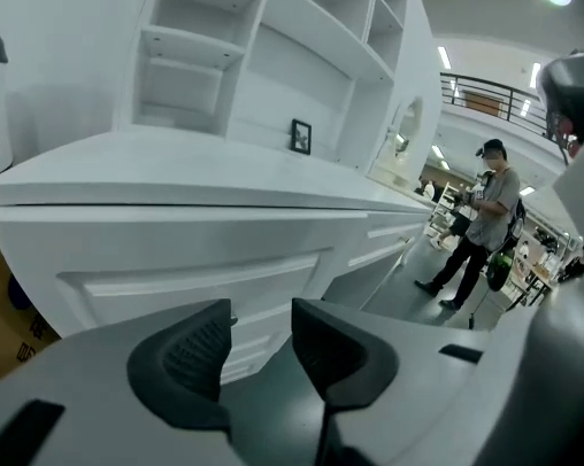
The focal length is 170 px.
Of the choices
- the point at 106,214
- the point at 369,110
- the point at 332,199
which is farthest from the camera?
the point at 369,110

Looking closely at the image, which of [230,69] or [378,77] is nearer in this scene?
[230,69]

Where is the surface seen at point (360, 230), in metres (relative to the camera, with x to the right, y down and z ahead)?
(0.115, -0.004, 0.291)

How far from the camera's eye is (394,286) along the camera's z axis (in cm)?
140.2

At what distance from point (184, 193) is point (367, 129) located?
1035mm

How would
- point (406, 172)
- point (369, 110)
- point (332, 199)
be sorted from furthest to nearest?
point (406, 172) → point (369, 110) → point (332, 199)

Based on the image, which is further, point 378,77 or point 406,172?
point 406,172

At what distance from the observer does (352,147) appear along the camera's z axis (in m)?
0.926

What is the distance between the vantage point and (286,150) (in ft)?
2.507

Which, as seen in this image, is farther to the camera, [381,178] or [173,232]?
[381,178]

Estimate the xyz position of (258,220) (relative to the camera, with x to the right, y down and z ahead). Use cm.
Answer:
(-3.0, -1.1, 15.5)

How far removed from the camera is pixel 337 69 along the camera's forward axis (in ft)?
2.323

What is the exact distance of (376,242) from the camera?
0.392 meters

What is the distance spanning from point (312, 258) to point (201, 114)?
26.07 inches

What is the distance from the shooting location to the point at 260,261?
0.192 metres

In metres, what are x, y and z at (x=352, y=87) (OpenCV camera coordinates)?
(0.385, -0.836, 0.819)

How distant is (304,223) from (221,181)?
0.098 m

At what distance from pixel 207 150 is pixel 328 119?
869 millimetres

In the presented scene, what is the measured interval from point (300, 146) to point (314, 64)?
0.427 m

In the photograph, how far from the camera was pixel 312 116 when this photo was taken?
0.794m

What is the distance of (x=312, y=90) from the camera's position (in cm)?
71.2

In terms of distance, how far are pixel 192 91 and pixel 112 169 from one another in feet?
2.073

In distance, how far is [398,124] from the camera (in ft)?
4.048
